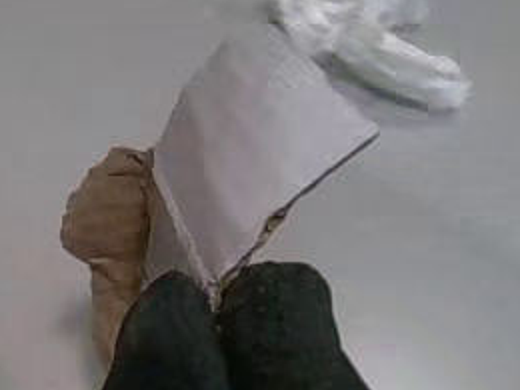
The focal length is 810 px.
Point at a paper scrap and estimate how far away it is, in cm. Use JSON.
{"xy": [253, 149], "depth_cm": 10.6}
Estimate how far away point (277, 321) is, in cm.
8.1
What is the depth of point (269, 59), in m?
0.114
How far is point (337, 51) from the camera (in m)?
0.329
